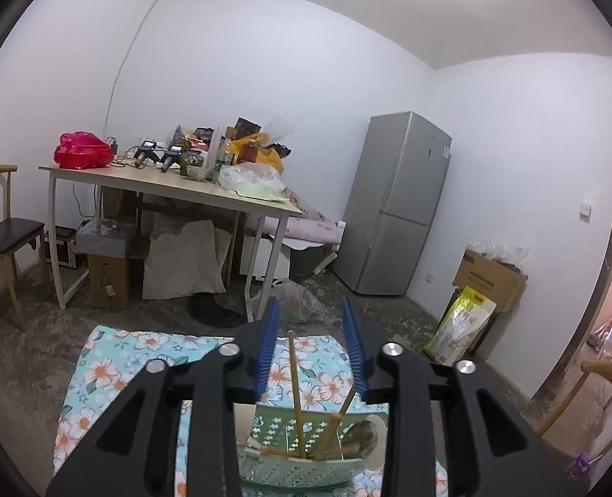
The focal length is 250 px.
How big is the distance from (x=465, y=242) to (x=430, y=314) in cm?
73.5

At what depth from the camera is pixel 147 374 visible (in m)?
0.062

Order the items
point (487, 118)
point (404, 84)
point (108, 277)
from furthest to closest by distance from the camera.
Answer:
point (404, 84) → point (487, 118) → point (108, 277)

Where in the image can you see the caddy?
[302, 466]

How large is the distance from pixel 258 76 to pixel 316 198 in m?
1.280

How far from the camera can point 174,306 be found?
124.8 cm

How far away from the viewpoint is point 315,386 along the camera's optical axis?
0.399 meters

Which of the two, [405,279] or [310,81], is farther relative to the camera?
[405,279]

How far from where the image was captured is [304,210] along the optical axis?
2.184 m

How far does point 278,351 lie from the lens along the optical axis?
1.533 feet

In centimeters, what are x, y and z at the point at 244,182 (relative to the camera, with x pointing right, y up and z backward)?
(-24.4, 26.1, -94.1)

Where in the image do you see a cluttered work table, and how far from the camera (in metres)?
(170, 189), 0.786 metres

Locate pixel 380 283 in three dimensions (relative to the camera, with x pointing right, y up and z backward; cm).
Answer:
(66.9, -31.3, -213.6)

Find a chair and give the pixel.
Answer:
(9, 233)

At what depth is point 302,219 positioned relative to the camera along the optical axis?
2090 mm

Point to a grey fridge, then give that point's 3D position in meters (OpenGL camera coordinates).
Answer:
(395, 205), at (0.722, 0.349, -1.893)

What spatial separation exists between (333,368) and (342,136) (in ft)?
7.152

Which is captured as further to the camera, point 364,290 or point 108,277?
point 364,290

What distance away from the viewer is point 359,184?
7.354ft

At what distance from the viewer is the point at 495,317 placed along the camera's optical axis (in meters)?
1.369

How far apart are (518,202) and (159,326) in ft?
8.140
